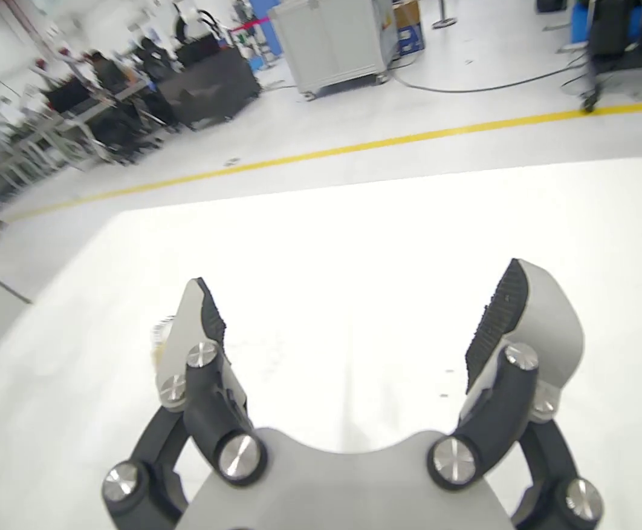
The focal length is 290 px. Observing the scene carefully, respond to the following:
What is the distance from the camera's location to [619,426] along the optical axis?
0.524ft

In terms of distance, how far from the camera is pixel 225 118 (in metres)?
3.78

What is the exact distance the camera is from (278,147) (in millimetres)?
2476

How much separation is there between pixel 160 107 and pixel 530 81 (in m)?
4.65

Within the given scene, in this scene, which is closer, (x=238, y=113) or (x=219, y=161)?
(x=219, y=161)

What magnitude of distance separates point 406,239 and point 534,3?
15.109ft

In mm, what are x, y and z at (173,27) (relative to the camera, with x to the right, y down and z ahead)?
(-1674, -2685, 3099)

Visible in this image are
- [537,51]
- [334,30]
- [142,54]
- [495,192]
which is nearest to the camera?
[495,192]

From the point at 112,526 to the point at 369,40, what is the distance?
3.25 metres

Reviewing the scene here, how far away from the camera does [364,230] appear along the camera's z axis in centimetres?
35.5

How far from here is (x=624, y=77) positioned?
4.699 ft

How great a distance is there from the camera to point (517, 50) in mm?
2148

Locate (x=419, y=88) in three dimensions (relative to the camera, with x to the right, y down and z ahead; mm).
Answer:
(828, -1491, 2313)

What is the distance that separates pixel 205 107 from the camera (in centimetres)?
349.1

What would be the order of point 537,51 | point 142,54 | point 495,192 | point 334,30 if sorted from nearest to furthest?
point 495,192 → point 537,51 → point 334,30 → point 142,54

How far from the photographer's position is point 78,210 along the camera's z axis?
11.059ft

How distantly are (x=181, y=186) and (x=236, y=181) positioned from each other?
727mm

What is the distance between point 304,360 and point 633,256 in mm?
300

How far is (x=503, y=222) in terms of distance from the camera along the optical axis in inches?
11.33

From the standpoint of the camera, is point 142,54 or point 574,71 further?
point 142,54

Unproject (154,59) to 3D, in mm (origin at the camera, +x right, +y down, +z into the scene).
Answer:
(-2069, -2553, 3447)

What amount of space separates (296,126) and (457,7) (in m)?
3.46

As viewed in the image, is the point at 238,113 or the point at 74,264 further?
the point at 238,113
